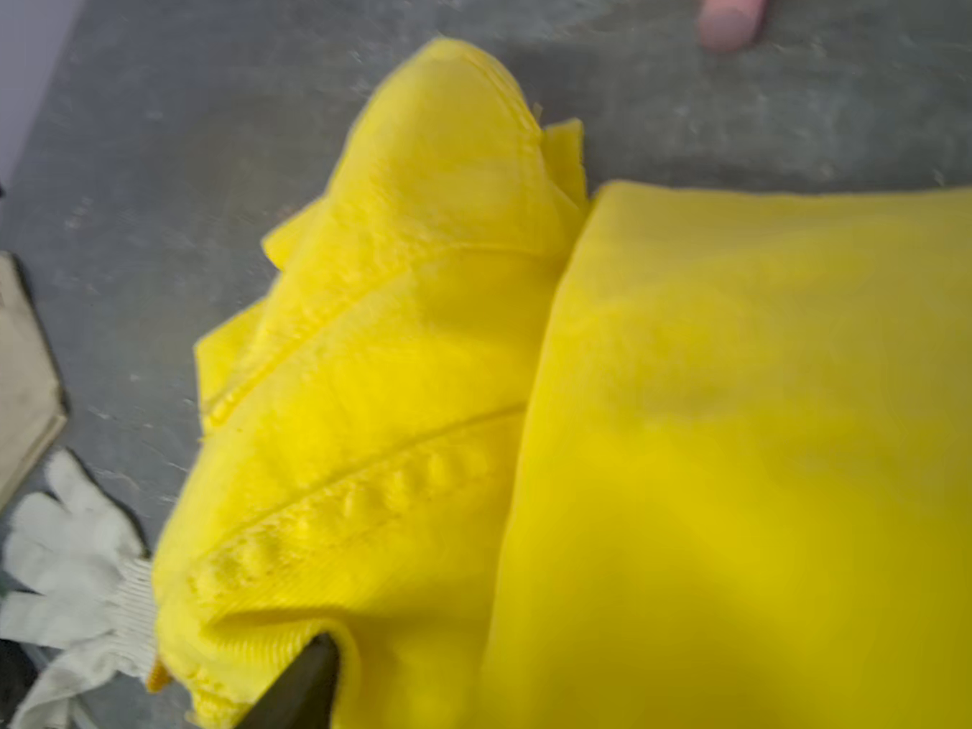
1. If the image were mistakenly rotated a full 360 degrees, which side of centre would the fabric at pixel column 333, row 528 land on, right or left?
Left.
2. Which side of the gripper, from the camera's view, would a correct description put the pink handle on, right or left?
Right.
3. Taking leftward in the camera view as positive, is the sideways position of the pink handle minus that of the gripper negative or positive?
Negative.
